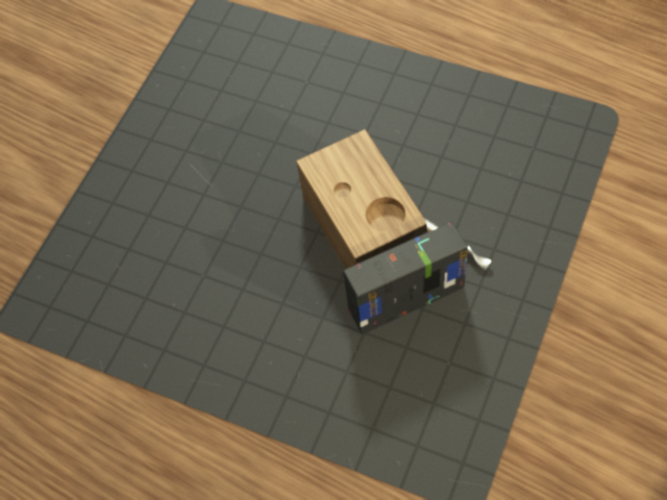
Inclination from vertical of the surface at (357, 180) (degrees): 90
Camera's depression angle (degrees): 61
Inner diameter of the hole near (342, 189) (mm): 17
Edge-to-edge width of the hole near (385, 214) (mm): 36
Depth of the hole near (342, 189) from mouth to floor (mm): 4
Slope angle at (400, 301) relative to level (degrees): 90
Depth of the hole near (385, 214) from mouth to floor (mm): 12
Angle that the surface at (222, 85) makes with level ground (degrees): 0
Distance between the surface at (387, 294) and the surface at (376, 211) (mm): 88
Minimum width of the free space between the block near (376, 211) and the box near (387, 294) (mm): 13
